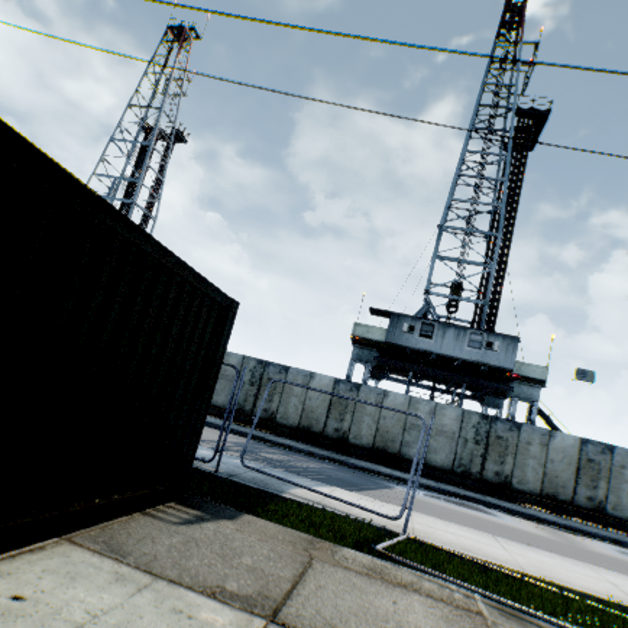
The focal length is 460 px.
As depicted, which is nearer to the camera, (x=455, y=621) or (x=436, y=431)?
(x=455, y=621)

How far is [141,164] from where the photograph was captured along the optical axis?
158 feet

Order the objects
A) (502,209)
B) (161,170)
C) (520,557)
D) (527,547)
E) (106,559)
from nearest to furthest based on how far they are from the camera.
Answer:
(106,559), (520,557), (527,547), (502,209), (161,170)

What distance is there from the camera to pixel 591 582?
8328 millimetres

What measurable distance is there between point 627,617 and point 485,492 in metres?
14.5

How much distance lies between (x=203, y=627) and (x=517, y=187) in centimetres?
3689

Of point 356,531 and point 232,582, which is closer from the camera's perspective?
point 232,582

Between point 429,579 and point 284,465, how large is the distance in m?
8.84

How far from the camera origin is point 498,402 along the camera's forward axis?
3438 centimetres

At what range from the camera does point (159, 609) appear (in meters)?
3.40

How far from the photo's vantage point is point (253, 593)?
13.5ft

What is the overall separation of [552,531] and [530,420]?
11274 millimetres

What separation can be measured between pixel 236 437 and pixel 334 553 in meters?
13.2

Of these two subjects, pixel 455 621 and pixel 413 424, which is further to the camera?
pixel 413 424

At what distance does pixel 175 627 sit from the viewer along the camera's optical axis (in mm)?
3229

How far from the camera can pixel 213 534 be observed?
543 centimetres

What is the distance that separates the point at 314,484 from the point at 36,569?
8.11 meters

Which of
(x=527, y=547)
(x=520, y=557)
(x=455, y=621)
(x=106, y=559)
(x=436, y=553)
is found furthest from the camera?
(x=527, y=547)

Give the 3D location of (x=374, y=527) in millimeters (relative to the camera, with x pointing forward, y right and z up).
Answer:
(8148, 1057, -3824)

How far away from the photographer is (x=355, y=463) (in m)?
18.7

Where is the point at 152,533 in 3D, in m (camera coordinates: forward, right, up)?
(4.94, -1.76, -2.41)

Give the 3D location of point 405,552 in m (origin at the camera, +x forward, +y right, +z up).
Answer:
(6.96, 1.39, -3.64)

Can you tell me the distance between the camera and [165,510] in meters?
5.88
